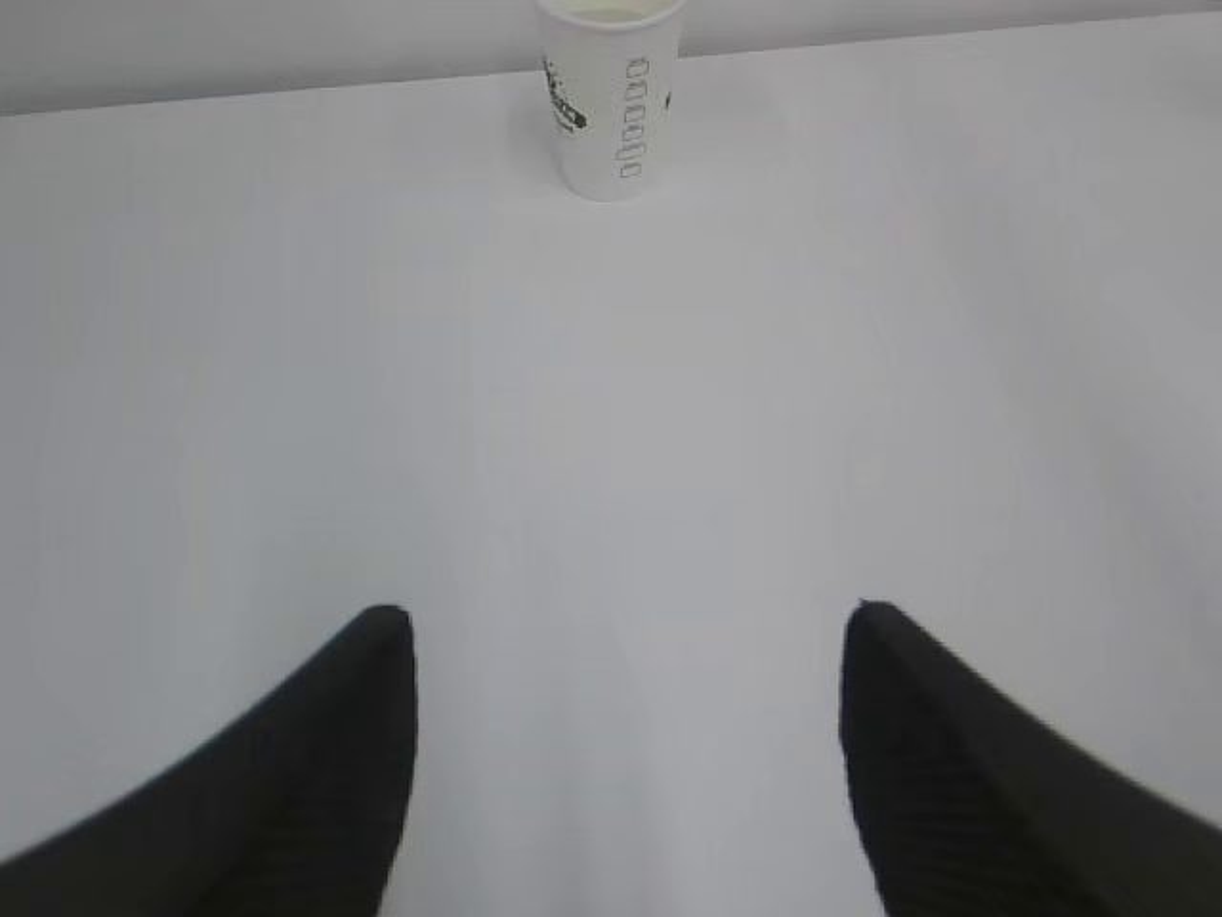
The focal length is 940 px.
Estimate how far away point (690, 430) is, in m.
0.45
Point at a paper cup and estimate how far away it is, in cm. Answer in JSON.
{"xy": [611, 96], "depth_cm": 48.8}
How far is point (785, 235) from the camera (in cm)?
53.1
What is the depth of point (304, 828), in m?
0.08
